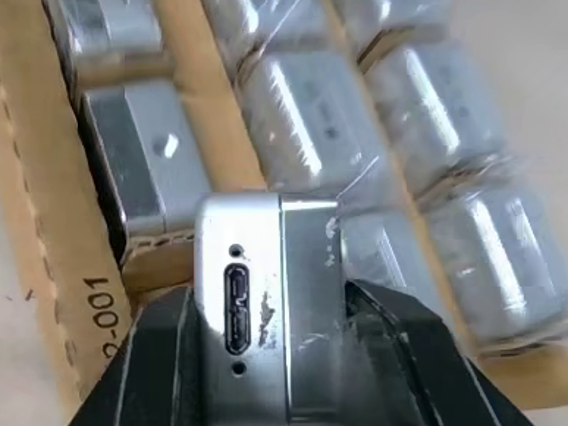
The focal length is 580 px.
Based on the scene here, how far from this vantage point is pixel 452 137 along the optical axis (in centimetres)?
16.3

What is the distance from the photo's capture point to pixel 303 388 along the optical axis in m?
0.083

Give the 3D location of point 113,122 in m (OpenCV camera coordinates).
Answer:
(-0.039, -0.021, 0.132)

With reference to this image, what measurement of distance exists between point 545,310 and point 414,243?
3.5 cm

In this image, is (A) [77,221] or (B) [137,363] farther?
(A) [77,221]

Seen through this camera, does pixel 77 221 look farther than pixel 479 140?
No

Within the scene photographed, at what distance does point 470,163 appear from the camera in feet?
0.534

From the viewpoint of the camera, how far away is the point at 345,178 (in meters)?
0.149

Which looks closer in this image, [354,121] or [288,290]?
[288,290]

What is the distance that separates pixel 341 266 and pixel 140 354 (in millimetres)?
33

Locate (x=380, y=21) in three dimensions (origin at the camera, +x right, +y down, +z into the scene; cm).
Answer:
(2.7, -5.5, 17.7)

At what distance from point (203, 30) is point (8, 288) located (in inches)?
3.44

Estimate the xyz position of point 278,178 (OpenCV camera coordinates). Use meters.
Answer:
(-0.002, -0.009, 0.149)

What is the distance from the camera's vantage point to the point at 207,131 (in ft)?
0.501

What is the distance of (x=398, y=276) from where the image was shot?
14.5 cm

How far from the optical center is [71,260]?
0.389ft

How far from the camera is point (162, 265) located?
0.416 feet

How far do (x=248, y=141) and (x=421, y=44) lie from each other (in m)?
0.062

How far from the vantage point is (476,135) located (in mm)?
165

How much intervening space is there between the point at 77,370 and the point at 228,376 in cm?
4.2

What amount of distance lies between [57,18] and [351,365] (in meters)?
0.111

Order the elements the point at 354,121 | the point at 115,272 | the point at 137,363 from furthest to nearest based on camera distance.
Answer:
the point at 354,121, the point at 115,272, the point at 137,363

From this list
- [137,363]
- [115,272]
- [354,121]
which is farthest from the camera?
[354,121]
